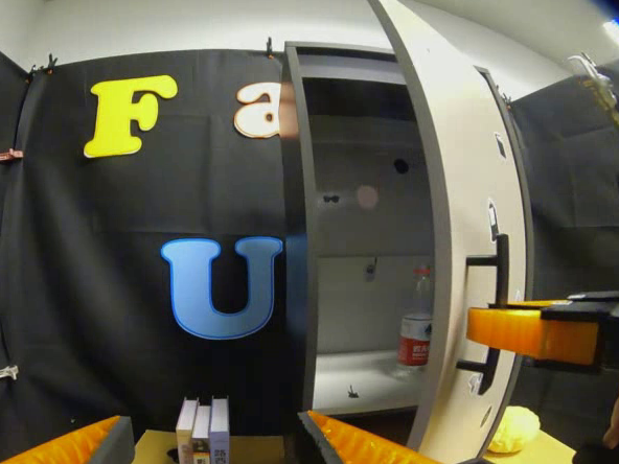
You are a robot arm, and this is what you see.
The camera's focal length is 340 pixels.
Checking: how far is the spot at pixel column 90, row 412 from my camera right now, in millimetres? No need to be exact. Approximately 686 mm.
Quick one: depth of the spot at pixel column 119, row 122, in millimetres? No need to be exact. Approximately 796 mm.
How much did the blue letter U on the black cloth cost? I can't tell its price from the photo.
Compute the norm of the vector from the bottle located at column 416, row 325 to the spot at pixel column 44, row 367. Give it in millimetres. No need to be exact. Approximately 958 mm.
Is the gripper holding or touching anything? An orange gripper finger on the right appears to be at the black handle of the open door.
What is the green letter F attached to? The F is yellow, and it's on the black cloth.
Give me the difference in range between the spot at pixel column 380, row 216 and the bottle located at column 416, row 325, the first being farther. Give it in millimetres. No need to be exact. Approximately 227 mm.
